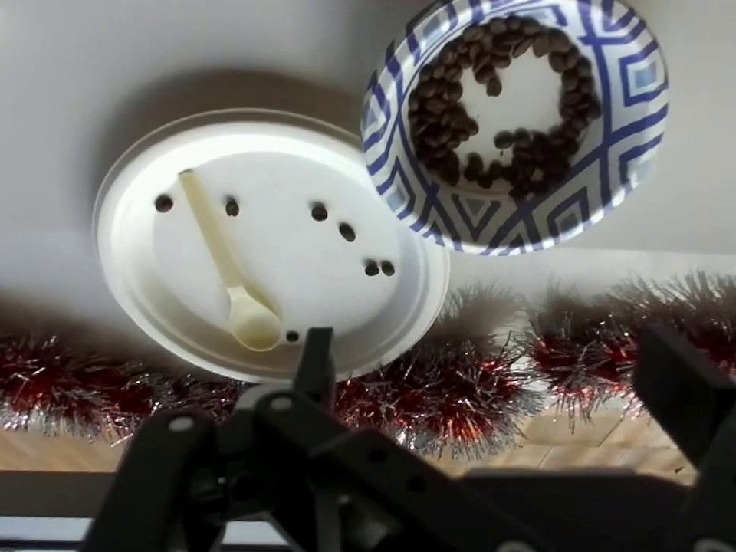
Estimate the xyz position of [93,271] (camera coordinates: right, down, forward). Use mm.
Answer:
(-189, -3, 394)

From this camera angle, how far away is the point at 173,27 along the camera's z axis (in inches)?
11.36

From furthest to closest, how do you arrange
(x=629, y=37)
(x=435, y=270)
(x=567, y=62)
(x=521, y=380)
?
1. (x=521, y=380)
2. (x=435, y=270)
3. (x=567, y=62)
4. (x=629, y=37)

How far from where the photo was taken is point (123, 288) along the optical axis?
370 mm

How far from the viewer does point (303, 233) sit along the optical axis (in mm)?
362

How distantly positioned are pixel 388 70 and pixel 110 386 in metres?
0.326

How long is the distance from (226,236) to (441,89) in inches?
6.52

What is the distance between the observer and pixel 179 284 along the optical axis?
0.389 meters

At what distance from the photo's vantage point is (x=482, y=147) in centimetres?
31.4

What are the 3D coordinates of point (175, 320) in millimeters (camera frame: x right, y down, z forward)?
(-135, 31, 397)

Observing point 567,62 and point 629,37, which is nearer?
point 629,37

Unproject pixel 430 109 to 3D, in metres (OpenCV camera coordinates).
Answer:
(0.033, -0.087, 0.294)

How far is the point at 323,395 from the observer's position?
0.131m

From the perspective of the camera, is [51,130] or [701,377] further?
[51,130]

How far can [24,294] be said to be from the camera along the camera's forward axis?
1.351ft

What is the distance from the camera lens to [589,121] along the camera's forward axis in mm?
299

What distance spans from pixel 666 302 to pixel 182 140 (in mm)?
344

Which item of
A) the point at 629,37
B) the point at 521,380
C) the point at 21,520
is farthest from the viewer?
the point at 21,520

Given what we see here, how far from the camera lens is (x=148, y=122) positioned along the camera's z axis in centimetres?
32.3

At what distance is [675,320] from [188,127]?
0.360 metres

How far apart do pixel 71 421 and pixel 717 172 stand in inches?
18.90

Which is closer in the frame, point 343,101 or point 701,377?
point 701,377

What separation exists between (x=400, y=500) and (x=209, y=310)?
1.135ft
